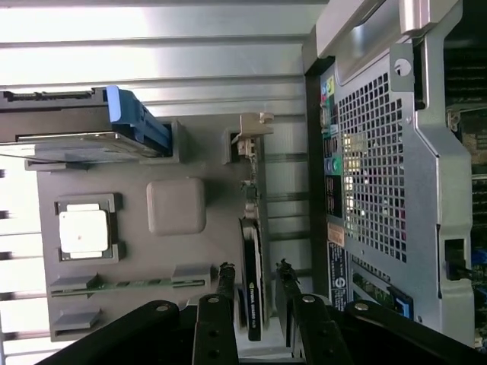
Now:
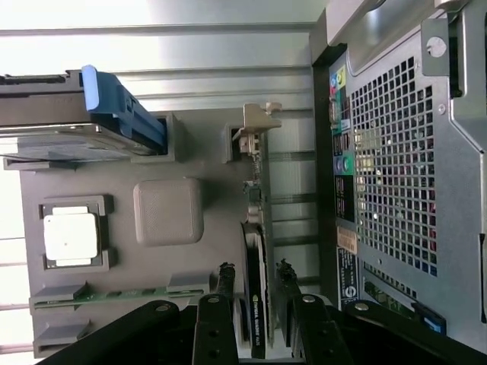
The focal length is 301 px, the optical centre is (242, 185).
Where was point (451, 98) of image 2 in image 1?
[416, 110]
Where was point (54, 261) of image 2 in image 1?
[68, 254]
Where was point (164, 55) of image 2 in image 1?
[168, 65]
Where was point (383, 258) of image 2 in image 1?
[365, 249]
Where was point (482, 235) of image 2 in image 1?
[438, 225]
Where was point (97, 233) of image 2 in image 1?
[108, 228]
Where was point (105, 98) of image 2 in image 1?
[125, 111]
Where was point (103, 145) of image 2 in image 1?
[118, 149]
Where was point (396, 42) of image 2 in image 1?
[374, 59]
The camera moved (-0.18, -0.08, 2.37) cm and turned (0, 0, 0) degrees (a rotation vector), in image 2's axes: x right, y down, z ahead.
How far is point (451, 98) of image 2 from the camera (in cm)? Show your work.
In image 1: (416, 110)
Lens distortion: small
With the camera's turn undone = (416, 110) rotated by (0, 0, 0) degrees = (416, 110)
Parallax in x = 416 - 451 = -35 px
Pixels from centre = 416 - 242 = 174 px
Depth = (focal length · move right - pixels from centre · move ahead) / parallax = (301 · (-0.18) - 174 · 2.37) / (-35) = (-54.18 - 412.38) / (-35) = -466.56 / (-35) = 13.3 cm
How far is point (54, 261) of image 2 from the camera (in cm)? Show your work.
In image 1: (68, 254)
Lens distortion: small
With the camera's turn undone = (68, 254) rotated by (0, 0, 0) degrees = (68, 254)
Parallax in x = 68 - 54 = 14 px
Pixels from centre = 68 - 242 = -174 px
Depth = (focal length · move right - pixels from centre · move ahead) / parallax = (301 · (-0.18) - (-174) · 2.37) / 14 = (-54.18 - (-412.38)) / 14 = 358.2 / 14 = 25.6 cm
